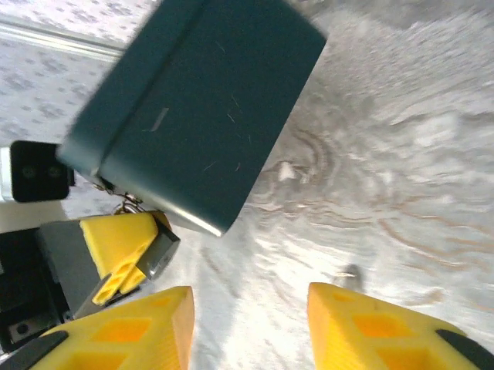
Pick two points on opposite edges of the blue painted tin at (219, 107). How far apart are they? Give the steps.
Physical size ≈ 7.0 cm
Opposite edges: (122, 57), (277, 137)
Size in pixels = √((277 − 122)² + (137 − 57)²) = 174 px
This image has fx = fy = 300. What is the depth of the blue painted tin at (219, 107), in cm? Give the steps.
Distance = focal length × physical size ÷ size in pixels = 300 × 7.0 ÷ 174 = 12.1 cm
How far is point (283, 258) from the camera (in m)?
0.276
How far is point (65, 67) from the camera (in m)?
0.717
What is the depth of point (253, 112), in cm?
13.1
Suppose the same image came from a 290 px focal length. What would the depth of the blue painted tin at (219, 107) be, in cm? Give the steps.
Distance = focal length × physical size ÷ size in pixels = 290 × 7.0 ÷ 174 = 11.7 cm
